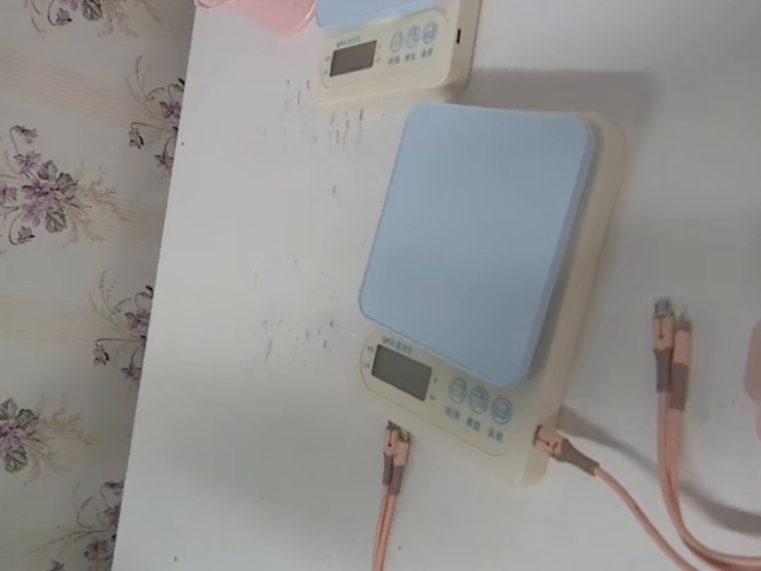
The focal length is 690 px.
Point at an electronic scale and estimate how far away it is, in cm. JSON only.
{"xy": [508, 180], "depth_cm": 34.6}
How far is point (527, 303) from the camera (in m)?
0.328
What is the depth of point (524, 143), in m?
0.343
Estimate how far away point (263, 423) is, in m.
0.532
